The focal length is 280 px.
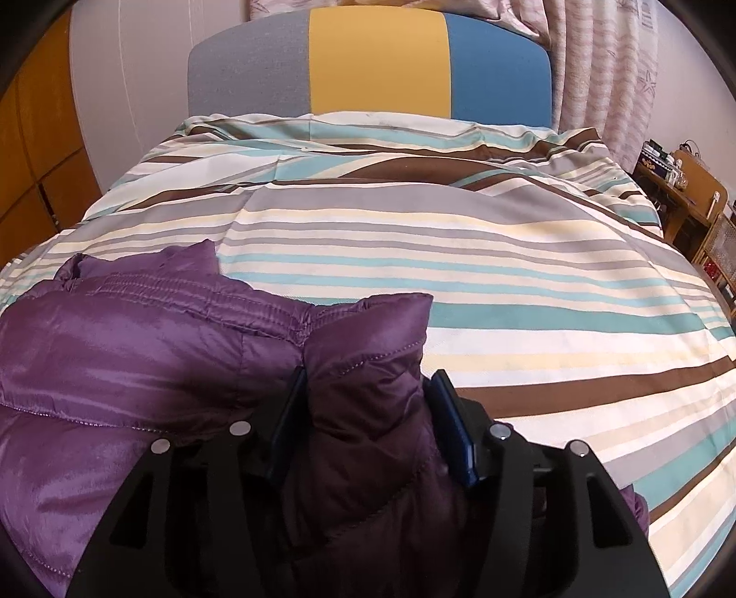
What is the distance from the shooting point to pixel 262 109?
0.59 meters

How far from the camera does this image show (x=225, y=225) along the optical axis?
0.21 meters

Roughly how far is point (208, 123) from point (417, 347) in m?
0.81

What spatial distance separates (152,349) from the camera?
0.10 m

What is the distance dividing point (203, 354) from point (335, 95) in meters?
0.75

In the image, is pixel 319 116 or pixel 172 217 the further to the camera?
pixel 319 116

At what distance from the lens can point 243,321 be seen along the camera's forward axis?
0.12m

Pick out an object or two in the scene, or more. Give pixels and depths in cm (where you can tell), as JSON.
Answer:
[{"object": "jacket", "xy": [138, 350], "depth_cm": 9.4}, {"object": "striped cover", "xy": [506, 276], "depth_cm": 17.1}, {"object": "cluttered wooden desk", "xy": [690, 198]}]

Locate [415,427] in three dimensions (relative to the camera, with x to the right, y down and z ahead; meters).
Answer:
(0.016, 0.041, 0.091)

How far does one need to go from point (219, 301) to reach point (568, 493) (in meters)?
0.15

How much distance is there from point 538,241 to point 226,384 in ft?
0.76

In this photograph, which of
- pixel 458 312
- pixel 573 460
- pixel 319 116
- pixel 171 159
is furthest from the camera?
pixel 319 116

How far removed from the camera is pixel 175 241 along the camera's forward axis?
0.20 m

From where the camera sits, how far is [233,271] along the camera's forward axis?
0.568 feet

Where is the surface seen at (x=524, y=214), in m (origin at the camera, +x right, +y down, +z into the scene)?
(0.132, -0.079, 0.205)

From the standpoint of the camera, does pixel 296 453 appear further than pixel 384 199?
No

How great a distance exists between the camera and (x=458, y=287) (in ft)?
0.54

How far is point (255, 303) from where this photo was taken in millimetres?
123
